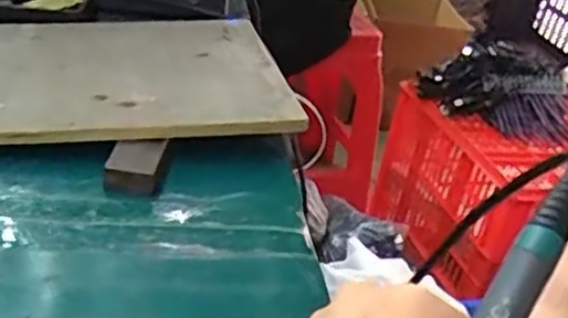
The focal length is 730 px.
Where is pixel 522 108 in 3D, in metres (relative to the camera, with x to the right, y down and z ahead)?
(0.429, -0.090, 1.388)

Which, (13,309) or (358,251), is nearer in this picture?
(13,309)

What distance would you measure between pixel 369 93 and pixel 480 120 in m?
0.356

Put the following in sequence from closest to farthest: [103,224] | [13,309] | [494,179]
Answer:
[13,309] < [103,224] < [494,179]

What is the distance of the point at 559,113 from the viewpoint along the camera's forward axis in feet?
4.574

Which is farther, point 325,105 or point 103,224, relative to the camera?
point 325,105

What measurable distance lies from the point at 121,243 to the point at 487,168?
3.445ft

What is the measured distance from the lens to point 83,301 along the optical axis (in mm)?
342

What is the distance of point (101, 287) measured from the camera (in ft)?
1.155

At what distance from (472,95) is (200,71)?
94.8 centimetres

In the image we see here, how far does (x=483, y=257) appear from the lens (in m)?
1.248

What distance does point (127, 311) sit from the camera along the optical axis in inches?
13.46

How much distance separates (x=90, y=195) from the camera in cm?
41.7

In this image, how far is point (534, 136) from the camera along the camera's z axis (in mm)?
1370

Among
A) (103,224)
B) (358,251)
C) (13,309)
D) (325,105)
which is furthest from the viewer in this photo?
(325,105)

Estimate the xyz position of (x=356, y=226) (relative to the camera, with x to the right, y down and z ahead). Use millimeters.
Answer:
(120, 115, 1243)

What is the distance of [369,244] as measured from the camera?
1215mm

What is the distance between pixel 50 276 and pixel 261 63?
0.265 meters

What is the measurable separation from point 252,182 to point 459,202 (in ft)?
3.112

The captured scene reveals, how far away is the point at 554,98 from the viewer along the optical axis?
4.595 ft

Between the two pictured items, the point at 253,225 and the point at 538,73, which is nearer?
the point at 253,225

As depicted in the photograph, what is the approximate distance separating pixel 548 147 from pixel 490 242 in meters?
0.235

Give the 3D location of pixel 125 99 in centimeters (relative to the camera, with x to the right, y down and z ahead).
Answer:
(-10.7, -4.0, 48.5)
